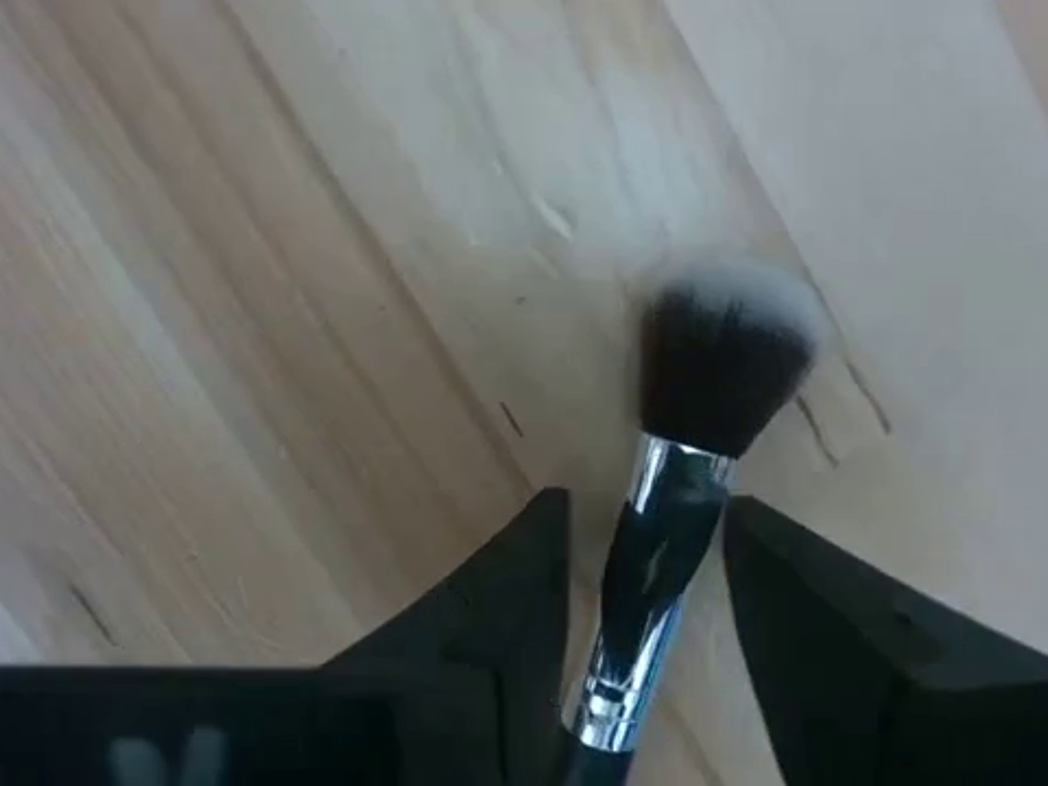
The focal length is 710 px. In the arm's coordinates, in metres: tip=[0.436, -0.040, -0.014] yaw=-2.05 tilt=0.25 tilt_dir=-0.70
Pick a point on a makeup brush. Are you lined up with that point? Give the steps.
Makeup brush: pixel (693, 446)
Going straight down, the gripper lands at: (649, 516)
Gap right in the image ~ 0.005 m
Gap up in the image ~ 0.013 m
Image right, in the arm's axes = (cos(yaw), sin(yaw)) = (cos(-2.05), sin(-2.05)) = (-0.461, -0.887)
Image up, in the arm's axes = (-sin(yaw), cos(yaw)) = (0.887, -0.461)
Move = gap right * image right + gap up * image up = 0.005 * (-0.461, -0.887) + 0.013 * (0.887, -0.461) = (0.009, -0.010) m
Target = tip + move = (0.436, -0.040) + (0.009, -0.010) = (0.445, -0.050) m
Length of the move = sqrt(0.009**2 + (-0.010)**2) = 0.013 m
Lined up (within 0.02 m)? 0.013 < 0.02, so yes
